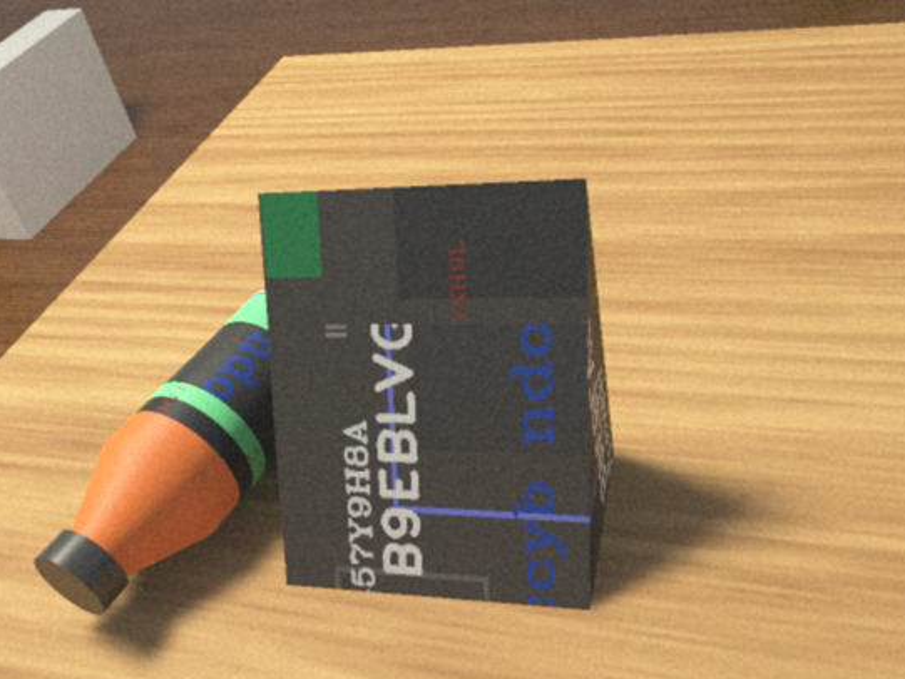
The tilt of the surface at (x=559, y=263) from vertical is 32°.
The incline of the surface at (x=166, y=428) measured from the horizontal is 17°.
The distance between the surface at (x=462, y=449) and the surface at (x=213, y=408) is 10.0 cm.
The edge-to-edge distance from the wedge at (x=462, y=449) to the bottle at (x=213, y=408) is 1.0 cm.
